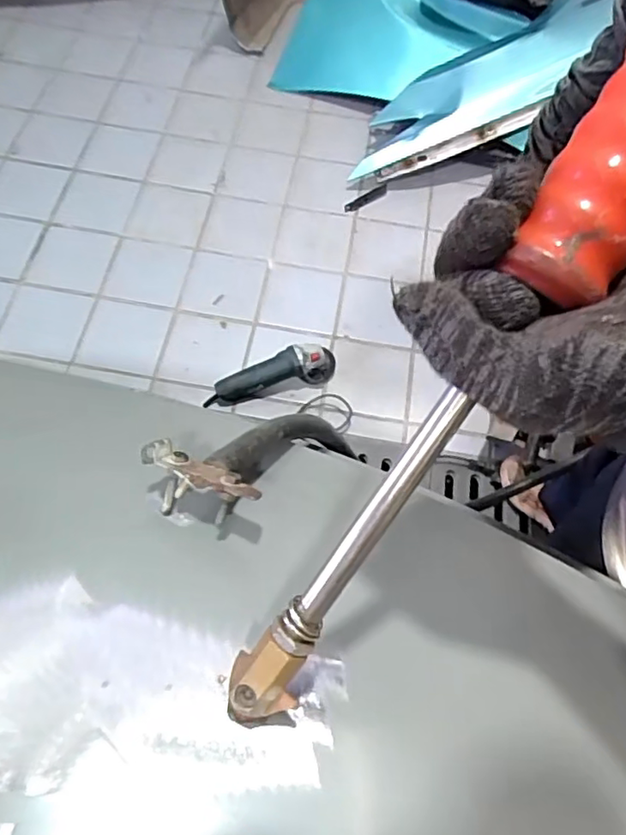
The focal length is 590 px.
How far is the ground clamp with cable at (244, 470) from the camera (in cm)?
42.7
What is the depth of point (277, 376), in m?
1.395
